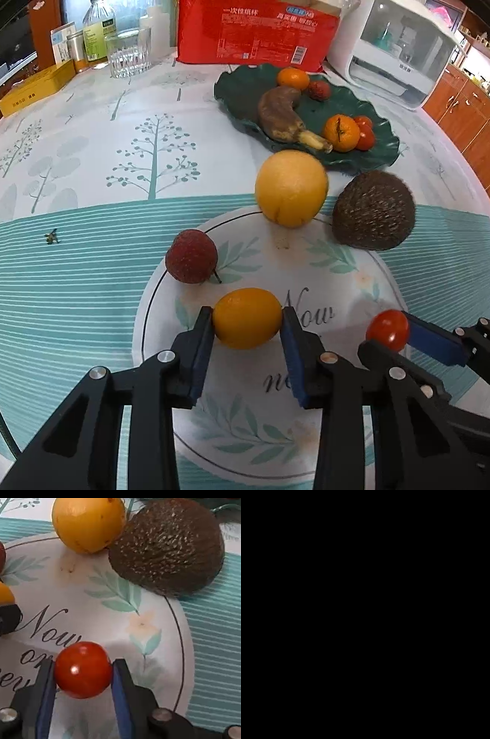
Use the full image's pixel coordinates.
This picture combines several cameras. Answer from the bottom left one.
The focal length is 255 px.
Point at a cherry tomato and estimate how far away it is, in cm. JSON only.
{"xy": [83, 674], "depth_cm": 10.6}
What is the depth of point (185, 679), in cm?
13.9
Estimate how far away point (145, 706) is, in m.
0.080
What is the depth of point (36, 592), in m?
0.184
